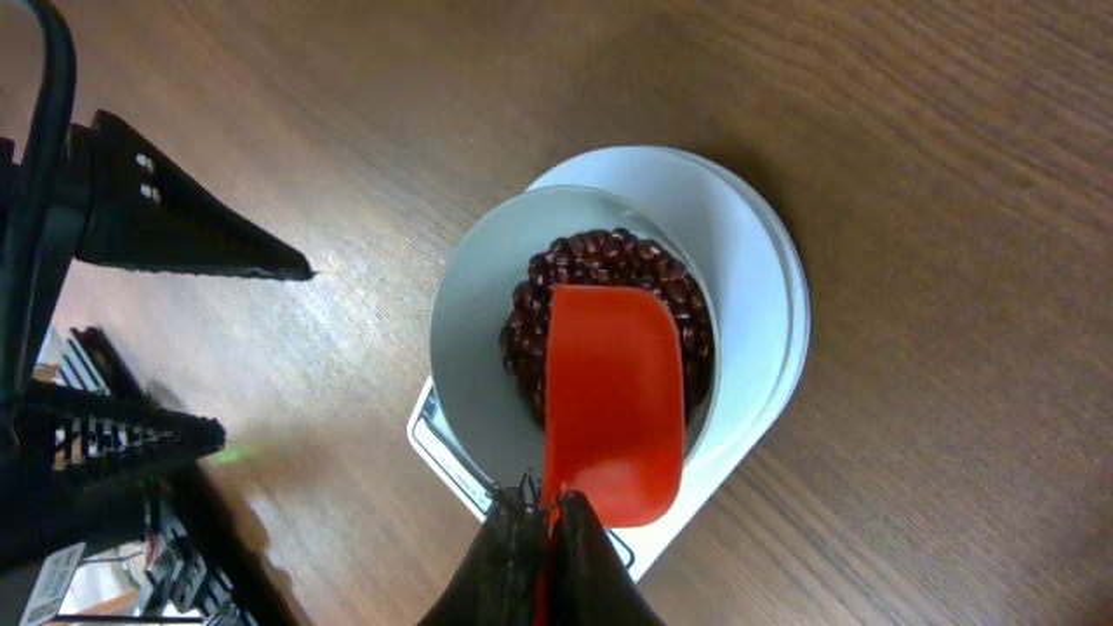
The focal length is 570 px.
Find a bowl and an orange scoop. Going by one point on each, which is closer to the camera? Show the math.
Bowl: pixel (546, 214), depth: about 22.7 cm
Orange scoop: pixel (616, 374), depth: about 11.7 cm
Comparison: 11.7 < 22.7
Closer: orange scoop
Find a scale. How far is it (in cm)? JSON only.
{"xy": [698, 200], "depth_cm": 22.2}
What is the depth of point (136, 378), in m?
0.54
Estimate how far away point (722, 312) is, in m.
0.22
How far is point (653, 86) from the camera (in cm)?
27.0
